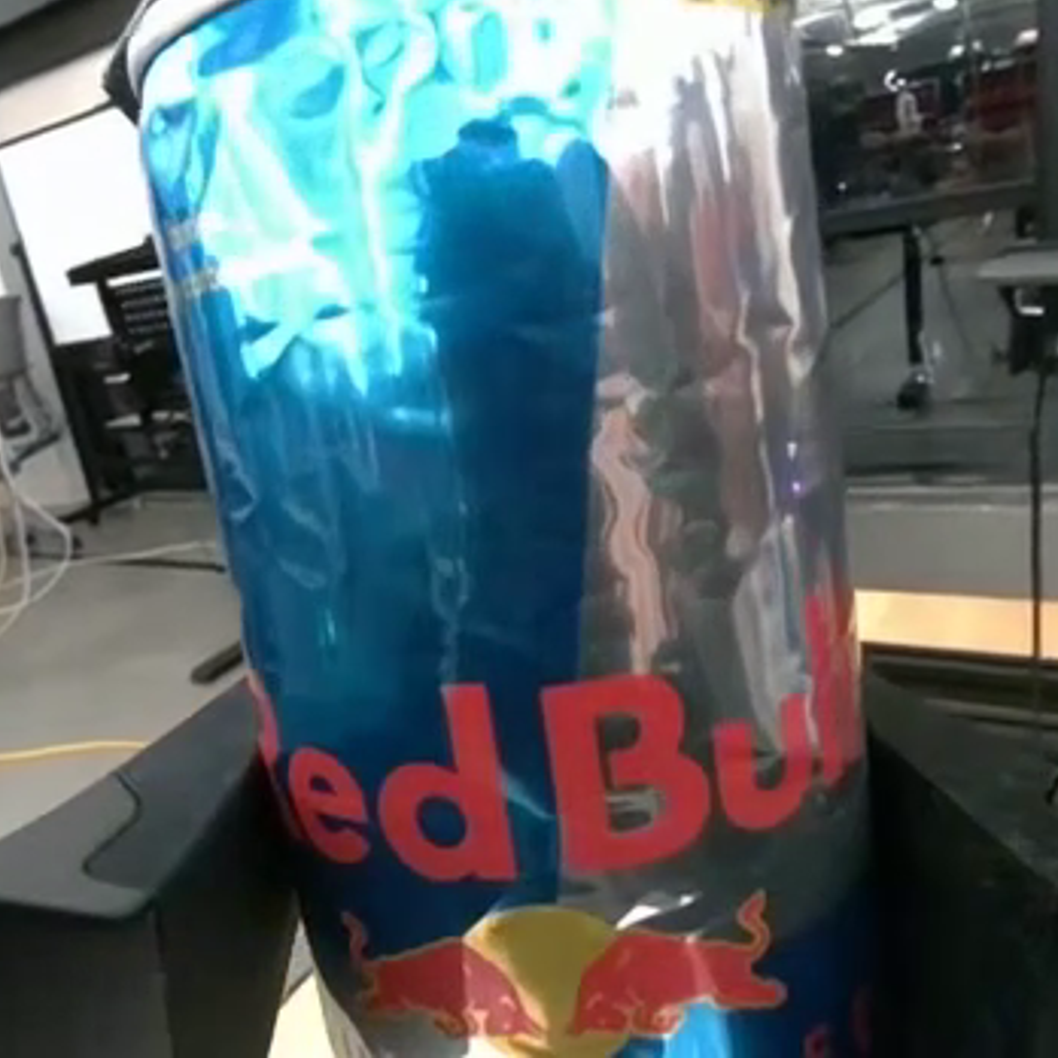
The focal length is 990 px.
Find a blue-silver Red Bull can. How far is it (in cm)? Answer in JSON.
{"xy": [497, 512], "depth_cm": 6.2}
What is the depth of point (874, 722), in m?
0.084
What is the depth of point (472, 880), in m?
0.067
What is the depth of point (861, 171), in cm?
341.2
